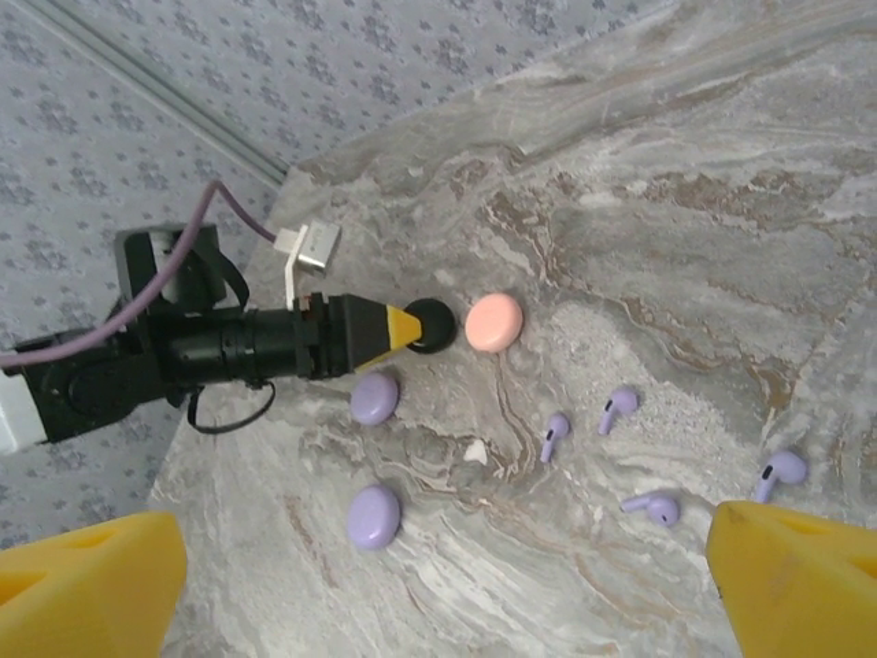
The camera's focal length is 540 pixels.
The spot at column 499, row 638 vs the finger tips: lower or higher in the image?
lower
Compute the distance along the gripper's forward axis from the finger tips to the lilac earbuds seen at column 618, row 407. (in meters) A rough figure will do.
~0.21 m
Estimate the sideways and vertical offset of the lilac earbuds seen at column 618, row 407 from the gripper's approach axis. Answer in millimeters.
108 mm right, 116 mm down
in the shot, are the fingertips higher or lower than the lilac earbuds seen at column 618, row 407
lower
